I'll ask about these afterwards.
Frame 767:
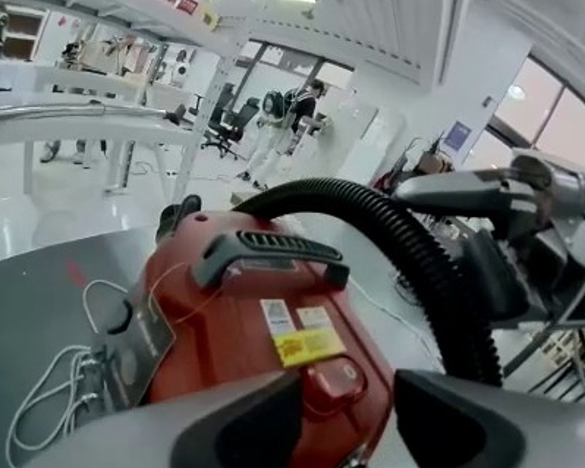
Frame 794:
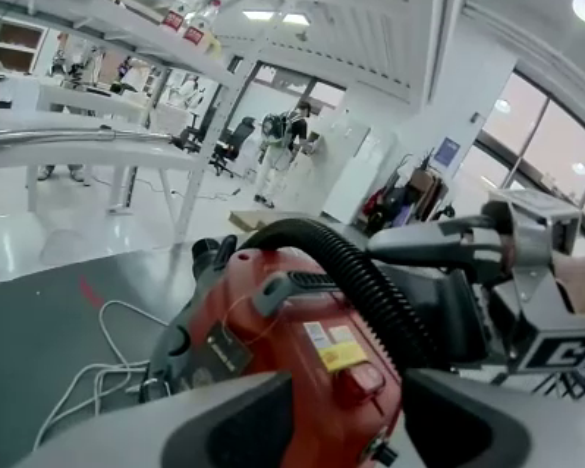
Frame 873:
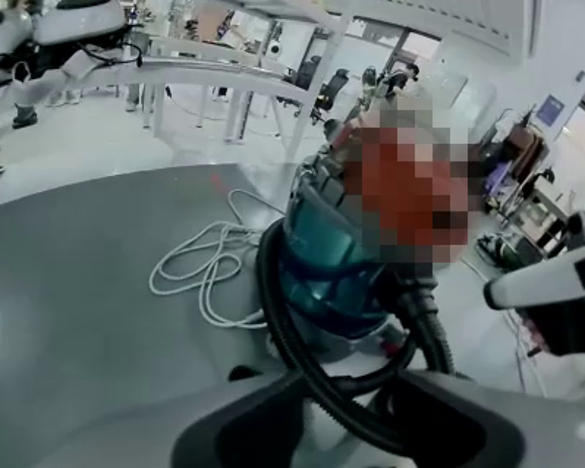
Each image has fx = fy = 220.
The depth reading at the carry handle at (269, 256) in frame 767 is 15.9cm.
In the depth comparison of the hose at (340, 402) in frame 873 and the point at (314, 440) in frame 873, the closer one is the hose at (340, 402) in frame 873.
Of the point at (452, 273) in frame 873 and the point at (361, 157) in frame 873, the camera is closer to the point at (361, 157) in frame 873.
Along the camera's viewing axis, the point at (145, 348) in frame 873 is 36.8cm out.
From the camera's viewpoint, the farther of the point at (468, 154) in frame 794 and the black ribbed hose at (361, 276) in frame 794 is the point at (468, 154) in frame 794.
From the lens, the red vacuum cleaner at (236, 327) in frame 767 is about 14.1cm away.
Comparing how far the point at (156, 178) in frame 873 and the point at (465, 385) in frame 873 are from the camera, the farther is the point at (156, 178) in frame 873.
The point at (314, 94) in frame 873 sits 105.1cm from the camera.
